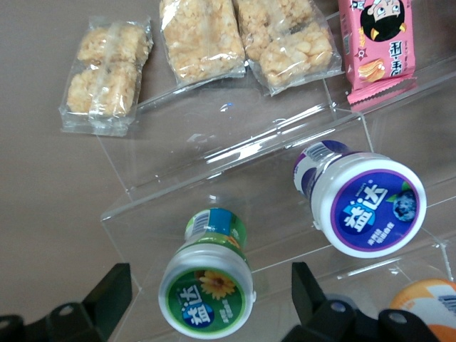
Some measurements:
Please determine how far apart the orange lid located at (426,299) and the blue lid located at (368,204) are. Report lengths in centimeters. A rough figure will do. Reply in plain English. The straight-line distance between the orange lid located at (426,299) and the blue lid located at (368,204) is 7 centimeters.
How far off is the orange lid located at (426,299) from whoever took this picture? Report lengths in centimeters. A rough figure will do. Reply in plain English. The z-distance from the camera to the orange lid located at (426,299) is 16 centimeters.
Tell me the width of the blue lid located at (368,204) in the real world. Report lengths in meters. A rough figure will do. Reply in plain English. To fit around the blue lid located at (368,204), the fingers should spread 0.06 meters.
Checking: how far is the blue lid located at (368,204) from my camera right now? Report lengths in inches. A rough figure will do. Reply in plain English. The blue lid located at (368,204) is at a depth of 5 inches.
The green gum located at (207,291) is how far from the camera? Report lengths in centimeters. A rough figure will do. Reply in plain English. The distance between the lens and the green gum located at (207,291) is 15 centimeters.
